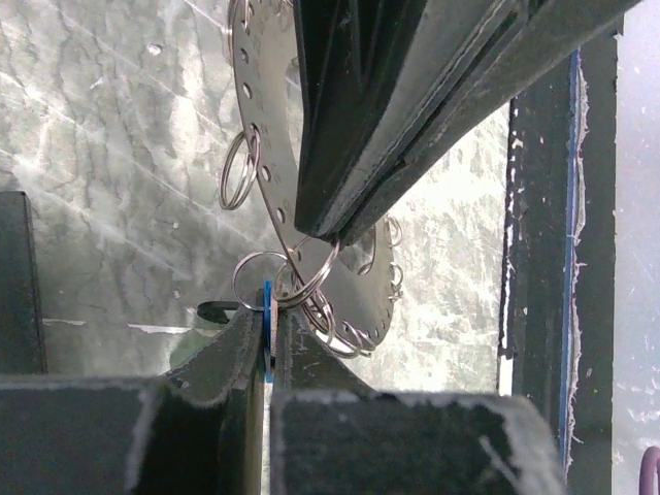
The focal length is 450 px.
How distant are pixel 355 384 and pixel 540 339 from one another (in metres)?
0.27

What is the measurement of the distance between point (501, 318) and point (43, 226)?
0.26m

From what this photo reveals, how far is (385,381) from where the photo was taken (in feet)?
0.78

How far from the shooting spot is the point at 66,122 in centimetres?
16.3

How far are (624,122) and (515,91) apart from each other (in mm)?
361

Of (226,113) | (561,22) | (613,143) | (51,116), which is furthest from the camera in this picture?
(613,143)

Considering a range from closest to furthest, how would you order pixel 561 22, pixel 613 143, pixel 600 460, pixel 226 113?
pixel 561 22 < pixel 226 113 < pixel 600 460 < pixel 613 143

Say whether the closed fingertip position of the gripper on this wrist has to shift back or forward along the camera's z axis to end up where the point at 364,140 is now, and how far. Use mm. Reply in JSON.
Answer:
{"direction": "back", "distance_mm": 62}

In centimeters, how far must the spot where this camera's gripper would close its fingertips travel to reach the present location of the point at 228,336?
4.8

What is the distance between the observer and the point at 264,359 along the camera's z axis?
0.09 metres

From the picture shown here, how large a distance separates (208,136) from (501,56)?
0.14 metres

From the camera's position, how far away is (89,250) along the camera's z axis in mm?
165

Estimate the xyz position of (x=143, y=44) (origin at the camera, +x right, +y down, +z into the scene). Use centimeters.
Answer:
(-7.8, -8.5, 18.0)

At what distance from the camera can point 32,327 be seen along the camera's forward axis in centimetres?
13.3

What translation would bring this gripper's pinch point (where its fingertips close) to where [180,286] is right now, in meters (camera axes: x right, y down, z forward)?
(-0.045, -0.002, 0.035)

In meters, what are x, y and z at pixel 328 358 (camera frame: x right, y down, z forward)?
(0.000, 0.022, 0.090)

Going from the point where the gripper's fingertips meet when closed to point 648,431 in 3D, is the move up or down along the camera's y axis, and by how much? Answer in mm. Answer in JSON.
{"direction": "down", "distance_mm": 125}

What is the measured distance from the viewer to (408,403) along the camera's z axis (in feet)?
0.11

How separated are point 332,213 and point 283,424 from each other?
71 millimetres

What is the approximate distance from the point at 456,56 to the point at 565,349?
296 millimetres

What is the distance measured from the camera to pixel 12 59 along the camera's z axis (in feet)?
0.51

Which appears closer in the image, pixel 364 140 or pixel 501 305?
pixel 364 140

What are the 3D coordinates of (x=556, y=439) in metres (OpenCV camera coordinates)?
(0.150, 0.128, 0.306)

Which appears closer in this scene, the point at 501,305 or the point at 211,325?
the point at 211,325

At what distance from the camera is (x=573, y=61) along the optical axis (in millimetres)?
342

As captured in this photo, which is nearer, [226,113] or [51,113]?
[51,113]

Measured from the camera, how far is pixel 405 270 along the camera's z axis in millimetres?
248
